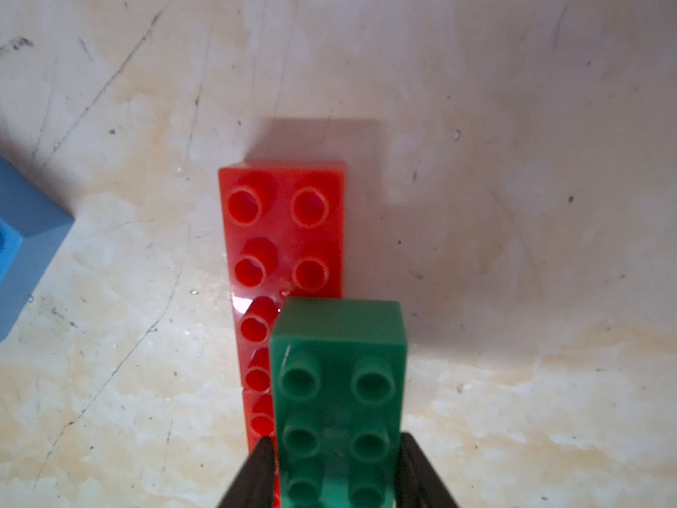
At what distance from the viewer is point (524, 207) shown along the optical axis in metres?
0.106

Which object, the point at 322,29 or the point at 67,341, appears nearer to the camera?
the point at 322,29

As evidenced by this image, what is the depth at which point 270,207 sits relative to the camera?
0.287 feet

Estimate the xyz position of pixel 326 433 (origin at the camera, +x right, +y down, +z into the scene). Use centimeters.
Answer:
(-0.3, 4.3, 8.4)

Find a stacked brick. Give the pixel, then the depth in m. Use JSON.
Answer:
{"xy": [339, 414], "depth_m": 0.083}

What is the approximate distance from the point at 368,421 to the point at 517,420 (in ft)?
0.262

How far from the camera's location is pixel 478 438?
5.22 inches

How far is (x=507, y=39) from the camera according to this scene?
3.70 inches

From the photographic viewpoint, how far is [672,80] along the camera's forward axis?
0.315ft

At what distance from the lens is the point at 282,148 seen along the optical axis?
0.340ft

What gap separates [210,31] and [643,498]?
8.83 inches

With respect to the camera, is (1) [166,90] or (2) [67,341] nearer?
(1) [166,90]

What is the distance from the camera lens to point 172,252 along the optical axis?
0.378ft

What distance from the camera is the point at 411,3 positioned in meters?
0.092

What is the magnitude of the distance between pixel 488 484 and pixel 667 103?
0.138 metres

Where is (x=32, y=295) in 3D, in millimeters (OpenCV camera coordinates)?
(-114, 14, 122)

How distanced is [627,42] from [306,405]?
122 millimetres
